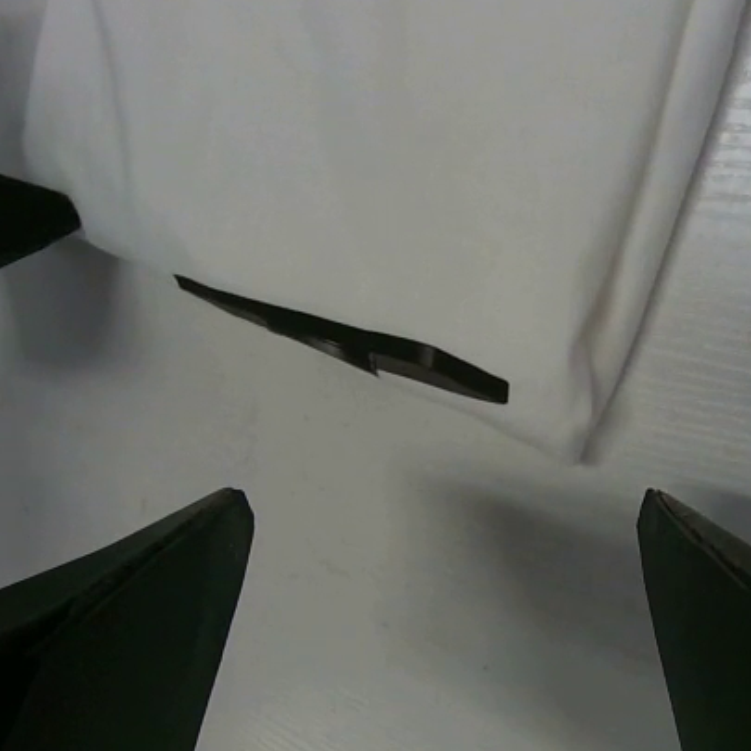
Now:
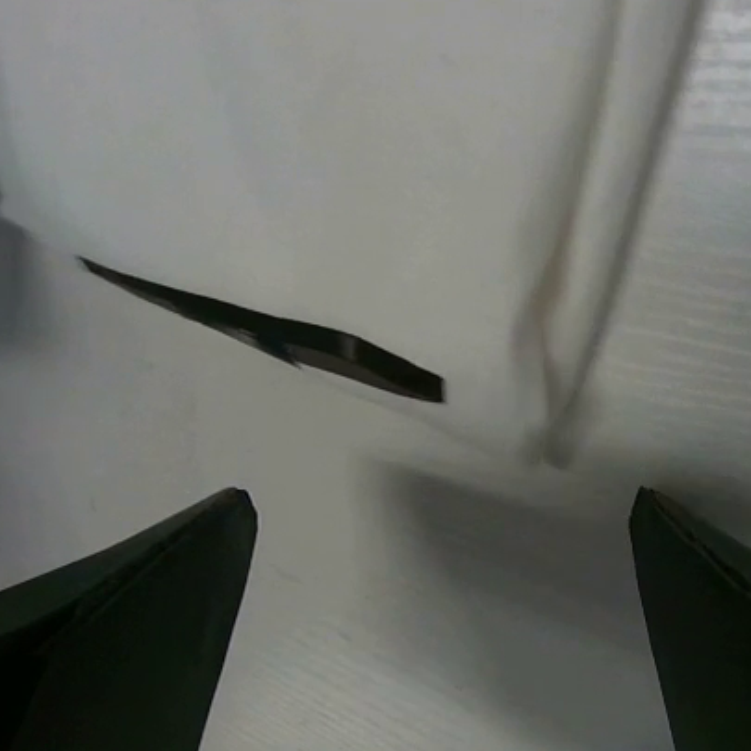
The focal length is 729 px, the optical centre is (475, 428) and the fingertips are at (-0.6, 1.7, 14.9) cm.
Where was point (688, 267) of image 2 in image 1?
[706, 303]
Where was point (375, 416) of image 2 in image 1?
[435, 423]
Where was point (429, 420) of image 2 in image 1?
[490, 421]
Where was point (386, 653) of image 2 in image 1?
[422, 640]
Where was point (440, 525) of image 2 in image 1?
[492, 524]
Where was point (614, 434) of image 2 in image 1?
[640, 439]
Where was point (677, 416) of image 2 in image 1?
[692, 423]
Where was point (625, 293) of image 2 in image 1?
[655, 322]
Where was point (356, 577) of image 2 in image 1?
[401, 570]
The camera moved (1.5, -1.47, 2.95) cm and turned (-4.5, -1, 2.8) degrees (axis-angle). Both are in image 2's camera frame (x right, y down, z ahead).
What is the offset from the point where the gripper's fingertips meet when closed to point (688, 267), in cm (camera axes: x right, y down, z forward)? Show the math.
Match in image 1: (706, 303)
Lens distortion: small
With the camera's turn undone = (706, 303) rotated by (4.5, 1, -2.8) degrees = (716, 230)
Parallax in y = 230 - 267 = -37 px
Pixels from centre = 230 - 428 = -198 px
Depth = (focal length · move down - pixels from centre · move ahead) / parallax = (729 · (-1.47) - (-198) · 2.95) / (-37) = (-1071.63 - (-584.1)) / (-37) = -487.53 / (-37) = 13.2 cm
Right of the camera = (x - centre x) · depth / focal length = (688 - 475) · 13.2 / 729 = 3.9 cm
Down from the camera = (y - centre y) · depth / focal length = (267 - 428) · 13.2 / 729 = -2.9 cm
Offset = (right, down, depth) - fingertips = (3.9, -2.9, 13.2) - (-0.6, 1.7, 14.9) = (4.5, -4.6, -1.7) cm
Between the fingers? no
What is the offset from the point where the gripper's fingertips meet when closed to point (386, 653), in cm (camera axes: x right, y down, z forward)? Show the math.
Match in image 1: (422, 640)
Lens distortion: small
With the camera's turn undone = (422, 640) rotated by (4.5, 1, -2.8) degrees = (445, 581)
Parallax in y = 581 - 653 = -72 px
Pixels from centre = 581 - 428 = 153 px
Depth = (focal length · move down - pixels from centre · move ahead) / parallax = (729 · (-1.47) - 153 · 2.95) / (-72) = (-1071.63 - 451.35) / (-72) = -1522.98 / (-72) = 21.2 cm
Right of the camera = (x - centre x) · depth / focal length = (386 - 475) · 21.2 / 729 = -2.6 cm
Down from the camera = (y - centre y) · depth / focal length = (653 - 428) · 21.2 / 729 = 6.5 cm
Offset = (right, down, depth) - fingertips = (-2.6, 6.5, 21.2) - (-0.6, 1.7, 14.9) = (-2.0, 4.8, 6.3) cm
Between the fingers? no
